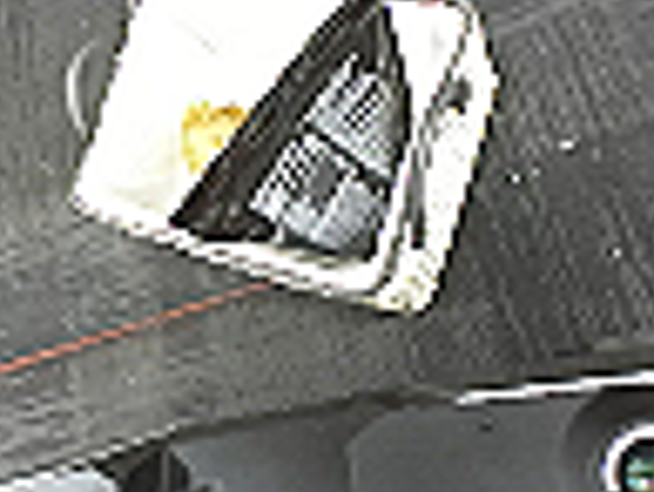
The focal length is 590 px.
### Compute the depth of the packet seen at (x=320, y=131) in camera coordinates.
I'd estimate 49.5cm.

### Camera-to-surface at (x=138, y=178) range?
It's 71.0cm away.

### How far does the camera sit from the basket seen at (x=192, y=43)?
I'd say 73.2cm.

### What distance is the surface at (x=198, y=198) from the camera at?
About 43.8cm from the camera.

